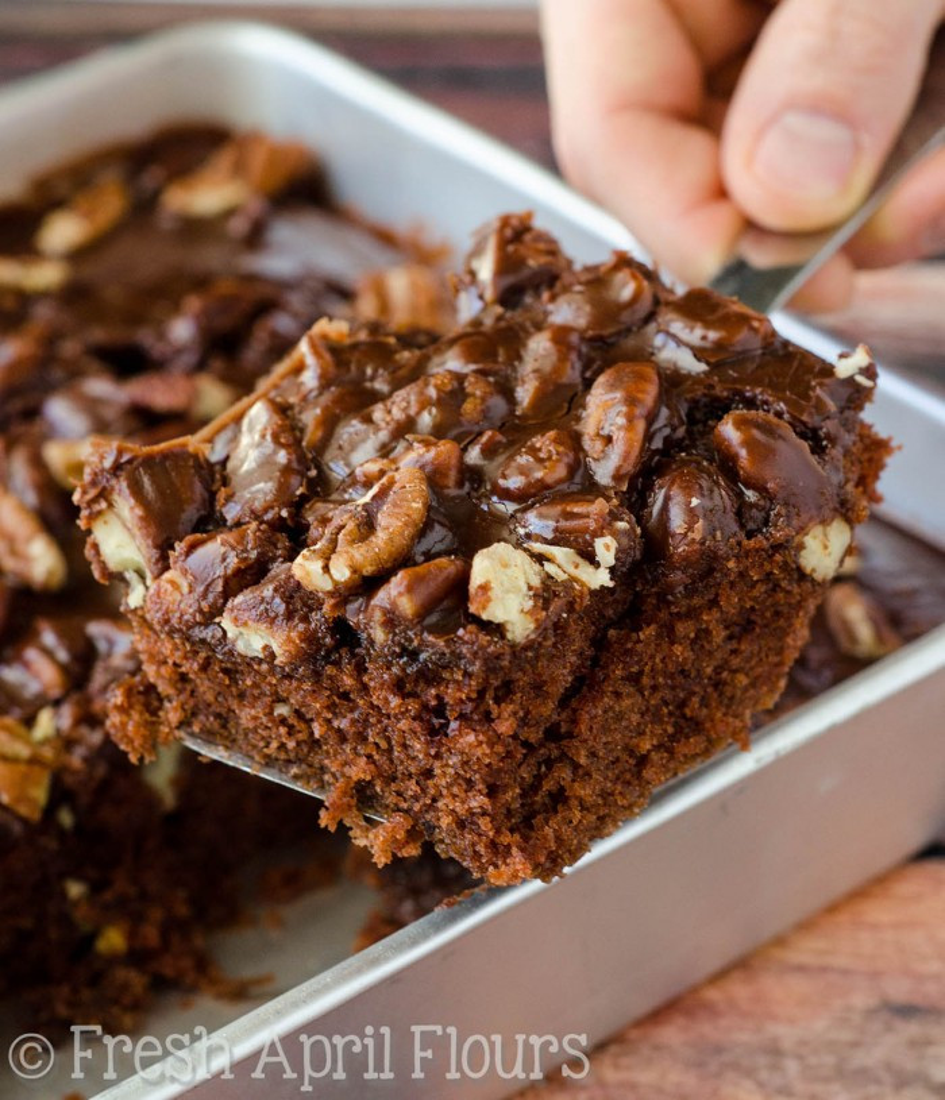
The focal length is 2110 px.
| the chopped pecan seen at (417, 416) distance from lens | 25.2cm |
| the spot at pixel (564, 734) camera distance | 25.3cm |
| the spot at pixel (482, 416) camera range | 25.1cm |
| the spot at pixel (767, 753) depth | 27.4cm |
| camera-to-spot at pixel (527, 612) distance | 23.4cm |
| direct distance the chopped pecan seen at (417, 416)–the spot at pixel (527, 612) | 3.2cm |
